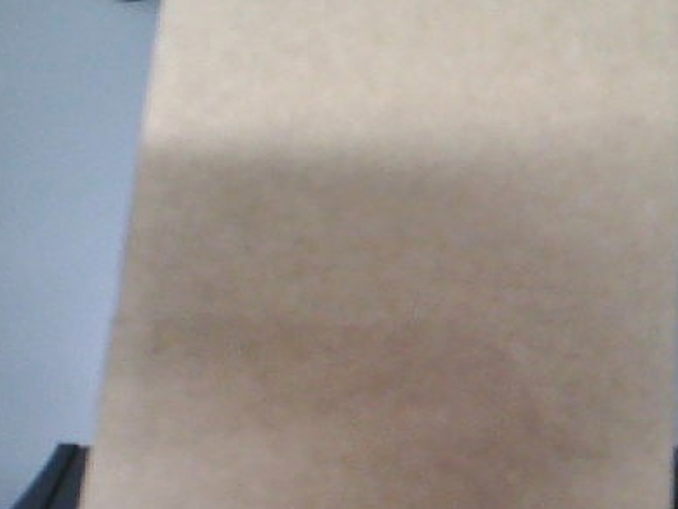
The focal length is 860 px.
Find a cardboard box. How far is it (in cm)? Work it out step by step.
Pixel: (402, 311)
Edges: (122, 280), (676, 305)
Span in the image = √((676 − 122)² + (305 − 280)²) = 555 px
True span ≈ 5.5 cm
Distance from the camera = focal length × true span ÷ span in the image = 860 × 5.5 ÷ 555 = 8.5 cm
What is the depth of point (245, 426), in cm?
8.3
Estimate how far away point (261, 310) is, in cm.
8.6
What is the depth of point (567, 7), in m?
0.094
